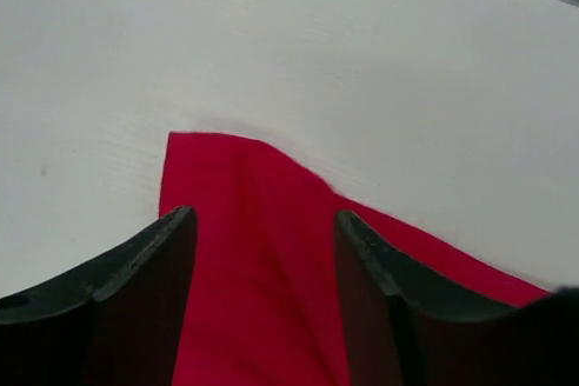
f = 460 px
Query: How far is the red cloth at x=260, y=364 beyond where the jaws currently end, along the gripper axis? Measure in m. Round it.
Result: 0.01 m.
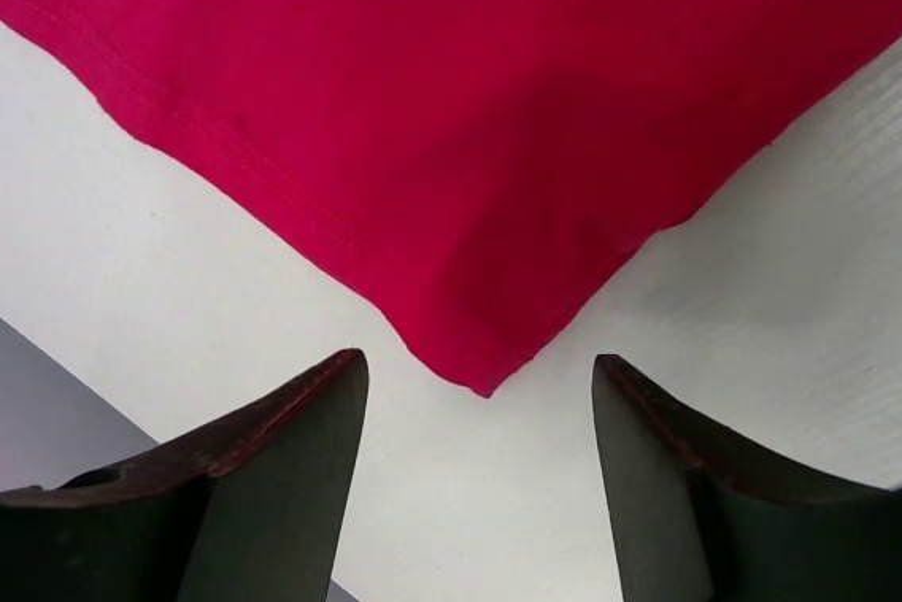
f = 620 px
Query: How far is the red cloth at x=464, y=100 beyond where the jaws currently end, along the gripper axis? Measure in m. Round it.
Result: 0.05 m.
